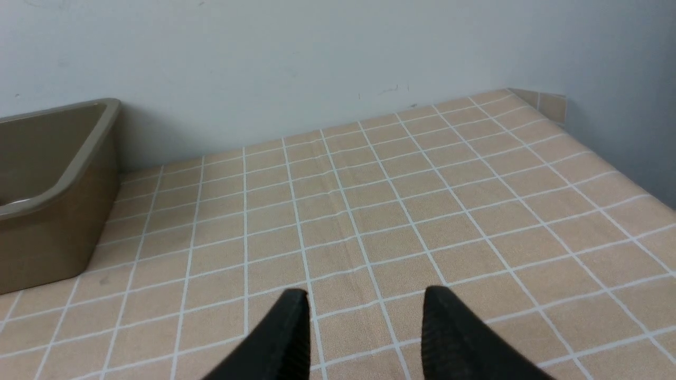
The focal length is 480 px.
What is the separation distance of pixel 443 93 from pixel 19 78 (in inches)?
19.04

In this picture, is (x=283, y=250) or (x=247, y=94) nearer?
(x=283, y=250)

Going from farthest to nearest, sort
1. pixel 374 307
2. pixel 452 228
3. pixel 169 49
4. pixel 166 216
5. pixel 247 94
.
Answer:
pixel 247 94, pixel 169 49, pixel 166 216, pixel 452 228, pixel 374 307

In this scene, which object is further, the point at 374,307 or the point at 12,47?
the point at 12,47

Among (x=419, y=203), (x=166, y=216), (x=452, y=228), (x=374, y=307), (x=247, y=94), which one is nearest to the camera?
(x=374, y=307)

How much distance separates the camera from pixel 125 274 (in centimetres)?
40.9

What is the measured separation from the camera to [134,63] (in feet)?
1.71

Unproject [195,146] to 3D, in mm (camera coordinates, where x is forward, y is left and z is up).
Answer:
(585, 186, 64)

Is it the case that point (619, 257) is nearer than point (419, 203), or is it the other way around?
point (619, 257)

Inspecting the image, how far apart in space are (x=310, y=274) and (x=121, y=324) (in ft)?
0.48

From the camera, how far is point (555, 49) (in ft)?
2.03

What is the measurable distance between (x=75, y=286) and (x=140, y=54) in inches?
10.07

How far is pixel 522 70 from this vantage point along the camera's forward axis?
2.049 feet

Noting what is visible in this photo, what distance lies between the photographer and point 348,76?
580 mm

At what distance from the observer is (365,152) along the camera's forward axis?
53.7 cm

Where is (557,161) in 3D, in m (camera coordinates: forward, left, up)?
(0.469, -0.204, 0.037)

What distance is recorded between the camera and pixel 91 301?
38.7 cm

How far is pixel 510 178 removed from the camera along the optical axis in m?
0.45

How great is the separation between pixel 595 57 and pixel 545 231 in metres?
0.37

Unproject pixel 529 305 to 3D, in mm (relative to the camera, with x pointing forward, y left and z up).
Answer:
(322, -121, -72)

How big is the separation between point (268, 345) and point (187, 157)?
54.0cm

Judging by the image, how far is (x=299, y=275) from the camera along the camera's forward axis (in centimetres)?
37.9

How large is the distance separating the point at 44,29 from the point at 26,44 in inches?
1.01
